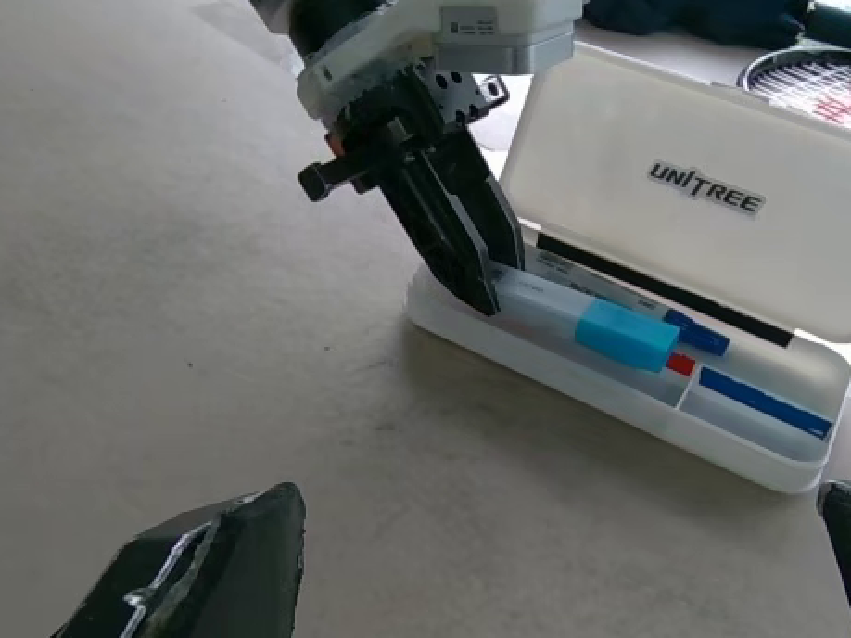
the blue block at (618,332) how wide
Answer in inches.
0.8 in
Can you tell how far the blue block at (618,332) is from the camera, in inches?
11.4 in
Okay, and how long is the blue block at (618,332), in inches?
1.5 in
